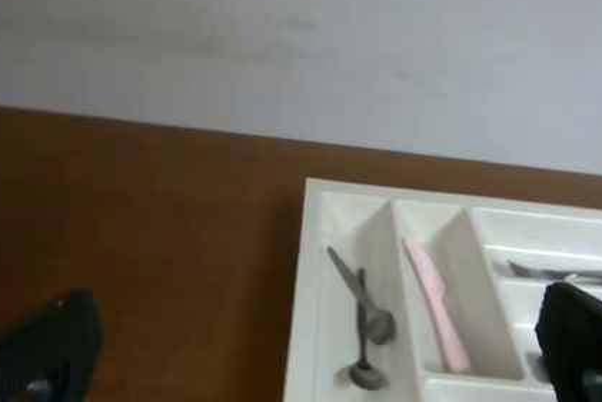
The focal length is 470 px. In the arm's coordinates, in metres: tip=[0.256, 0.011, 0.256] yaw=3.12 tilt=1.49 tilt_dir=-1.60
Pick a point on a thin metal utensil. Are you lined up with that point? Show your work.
Thin metal utensil: at (381, 324)
Spot straight below the gripper: below the image
Offset right in the image ≈ 0.080 m
Offset up in the image ≈ 0.198 m
Image right, in the arm's axes = (cos(yaw), sin(yaw)) = (cos(3.12), sin(3.12)) = (-1.000, 0.022)
Image up, in the arm's axes = (-sin(yaw), cos(yaw)) = (-0.022, -1.000)
Move = offset right * image right + offset up * image up = 0.080 * (-1.000, 0.022) + 0.198 * (-0.022, -1.000) = (-0.084, -0.196) m
New position = tip + move = (0.256, 0.011) + (-0.084, -0.196) = (0.172, -0.185) m
Length of the move = sqrt((-0.084)^2 + (-0.196)^2) = 0.213 m
Lined up (within 0.02 m)? 0.213 >= 0.02, so no
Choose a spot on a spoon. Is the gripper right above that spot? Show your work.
Spoon: at (368, 375)
Spot straight below the gripper: below the image
Offset right in the image ≈ 0.066 m
Offset up in the image ≈ 0.150 m
Image right, in the arm's axes = (cos(yaw), sin(yaw)) = (cos(3.12), sin(3.12)) = (-1.000, 0.022)
Image up, in the arm's axes = (-sin(yaw), cos(yaw)) = (-0.022, -1.000)
Move = offset right * image right + offset up * image up = 0.066 * (-1.000, 0.022) + 0.150 * (-0.022, -1.000) = (-0.069, -0.149) m
New position = tip + move = (0.256, 0.011) + (-0.069, -0.149) = (0.187, -0.138) m
Length of the move = sqrt((-0.069)^2 + (-0.149)^2) = 0.164 m
Lined up (within 0.02 m)? 0.164 >= 0.02, so no
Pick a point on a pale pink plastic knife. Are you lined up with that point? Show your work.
Pale pink plastic knife: at (456, 359)
Spot straight below the gripper: below the image
Offset right in the image ≈ 0.144 m
Offset up in the image ≈ 0.176 m
Image right, in the arm's axes = (cos(yaw), sin(yaw)) = (cos(3.12), sin(3.12)) = (-1.000, 0.022)
Image up, in the arm's axes = (-sin(yaw), cos(yaw)) = (-0.022, -1.000)
Move = offset right * image right + offset up * image up = 0.144 * (-1.000, 0.022) + 0.176 * (-0.022, -1.000) = (-0.148, -0.173) m
New position = tip + move = (0.256, 0.011) + (-0.148, -0.173) = (0.108, -0.162) m
Length of the move = sqrt((-0.148)^2 + (-0.173)^2) = 0.228 m
Lined up (within 0.02 m)? 0.228 >= 0.02, so no
